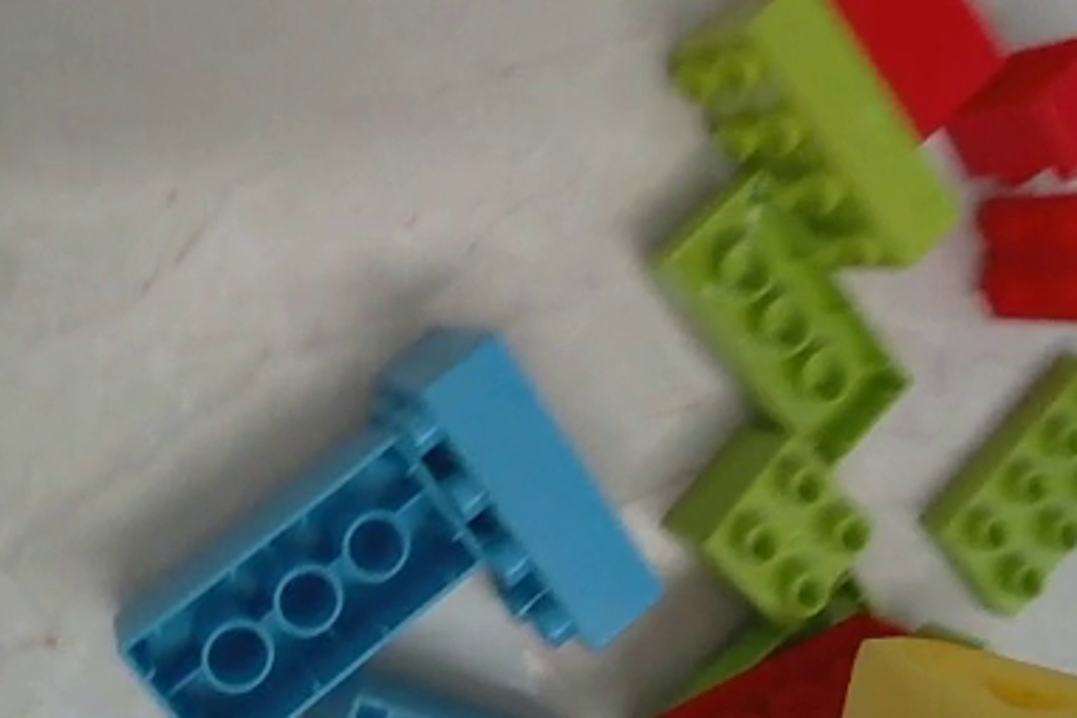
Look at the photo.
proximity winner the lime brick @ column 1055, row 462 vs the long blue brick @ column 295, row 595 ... long blue brick
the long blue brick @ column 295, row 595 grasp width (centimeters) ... 3.3
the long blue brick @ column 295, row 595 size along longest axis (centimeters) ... 6.2
